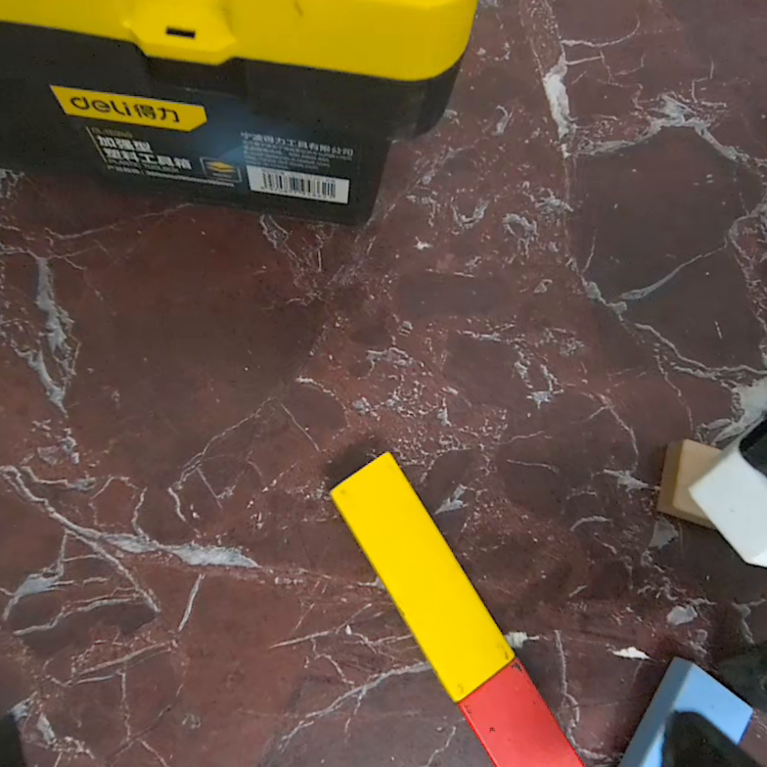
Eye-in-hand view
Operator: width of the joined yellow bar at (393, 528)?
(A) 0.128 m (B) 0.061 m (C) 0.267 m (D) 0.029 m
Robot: D
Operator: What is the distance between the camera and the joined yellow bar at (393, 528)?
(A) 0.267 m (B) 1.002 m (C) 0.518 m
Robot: A
